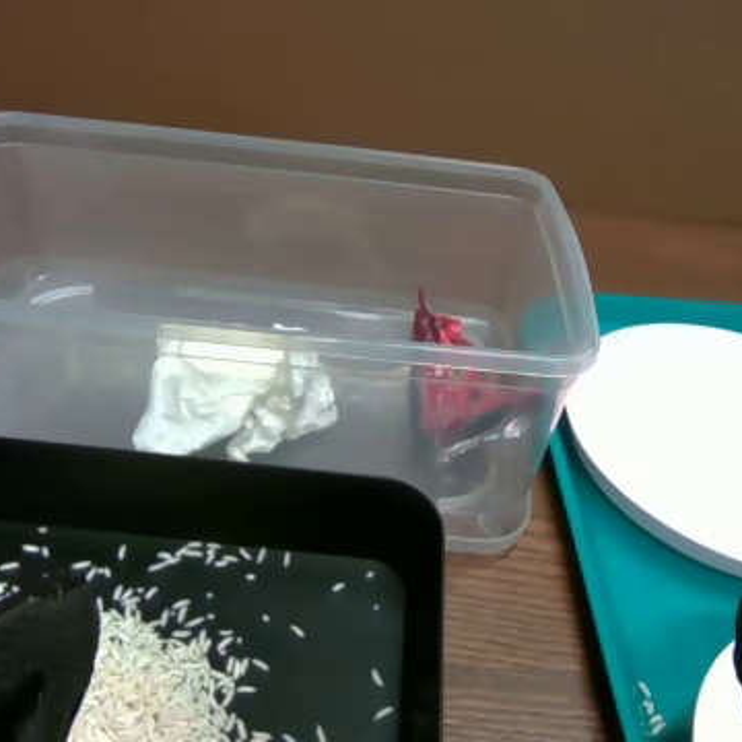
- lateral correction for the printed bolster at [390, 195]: No printed bolster visible
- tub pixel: [172, 207]
